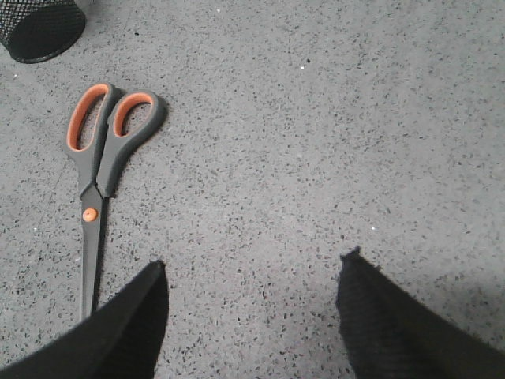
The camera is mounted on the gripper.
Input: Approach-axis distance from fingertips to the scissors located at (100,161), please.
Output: Approx. 18.4 cm.
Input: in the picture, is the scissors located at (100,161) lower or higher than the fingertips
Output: In the picture, the scissors located at (100,161) appears higher than the fingertips.
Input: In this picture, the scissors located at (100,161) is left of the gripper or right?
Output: Confirmed: left.
